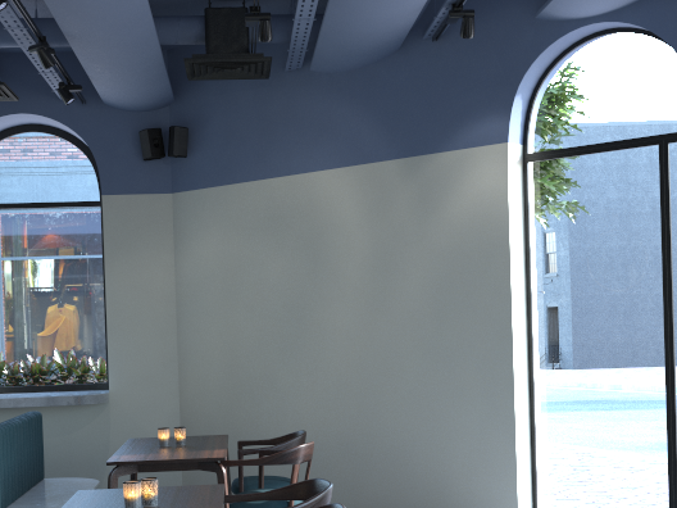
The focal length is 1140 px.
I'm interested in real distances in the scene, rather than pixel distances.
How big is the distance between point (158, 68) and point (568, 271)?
131 inches

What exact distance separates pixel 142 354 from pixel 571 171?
4060 mm

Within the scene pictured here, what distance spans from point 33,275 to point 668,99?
5.70m

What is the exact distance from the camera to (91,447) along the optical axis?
9556 mm

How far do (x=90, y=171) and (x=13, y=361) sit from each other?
183 centimetres

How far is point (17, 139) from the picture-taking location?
10.2 meters

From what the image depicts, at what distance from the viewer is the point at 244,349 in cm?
917

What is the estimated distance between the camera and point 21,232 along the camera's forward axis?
10119 millimetres

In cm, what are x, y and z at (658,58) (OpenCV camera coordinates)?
(198, -121, 722)

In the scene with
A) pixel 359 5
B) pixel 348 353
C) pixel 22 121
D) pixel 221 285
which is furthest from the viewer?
pixel 22 121

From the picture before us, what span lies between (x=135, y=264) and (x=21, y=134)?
1.66m

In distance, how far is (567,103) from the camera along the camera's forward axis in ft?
25.0

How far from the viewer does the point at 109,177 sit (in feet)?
31.9

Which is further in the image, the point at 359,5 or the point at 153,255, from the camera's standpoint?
the point at 153,255

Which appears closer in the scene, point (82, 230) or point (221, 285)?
point (221, 285)

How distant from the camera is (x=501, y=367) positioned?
300 inches

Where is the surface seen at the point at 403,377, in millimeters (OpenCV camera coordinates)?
(465, 890, 8133)

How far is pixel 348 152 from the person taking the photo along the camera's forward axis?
8.52m

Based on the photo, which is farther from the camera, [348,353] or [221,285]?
[221,285]

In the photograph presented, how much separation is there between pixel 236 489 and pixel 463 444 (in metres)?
1.60

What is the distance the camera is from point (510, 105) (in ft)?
25.1

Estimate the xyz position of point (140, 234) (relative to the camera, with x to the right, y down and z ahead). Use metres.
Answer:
(-1.69, -0.17, 9.72)

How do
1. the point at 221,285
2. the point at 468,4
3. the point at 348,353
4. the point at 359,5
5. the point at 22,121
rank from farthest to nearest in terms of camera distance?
the point at 22,121 → the point at 221,285 → the point at 348,353 → the point at 468,4 → the point at 359,5
